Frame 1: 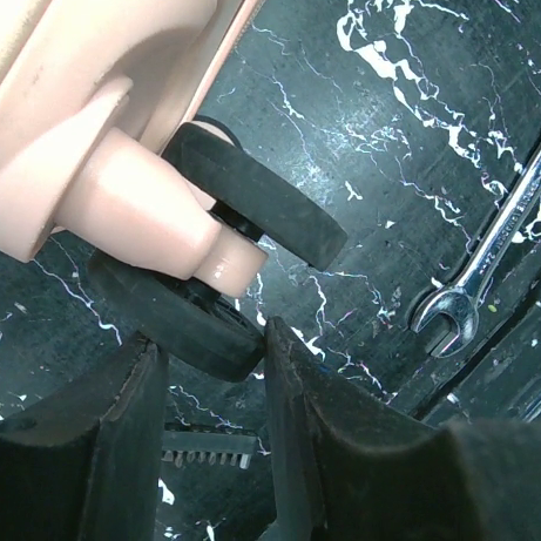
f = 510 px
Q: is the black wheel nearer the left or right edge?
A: Left.
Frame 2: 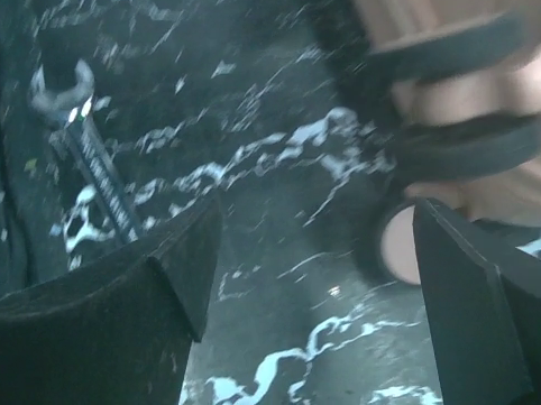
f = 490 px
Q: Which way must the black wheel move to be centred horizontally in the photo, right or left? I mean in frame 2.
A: Left.
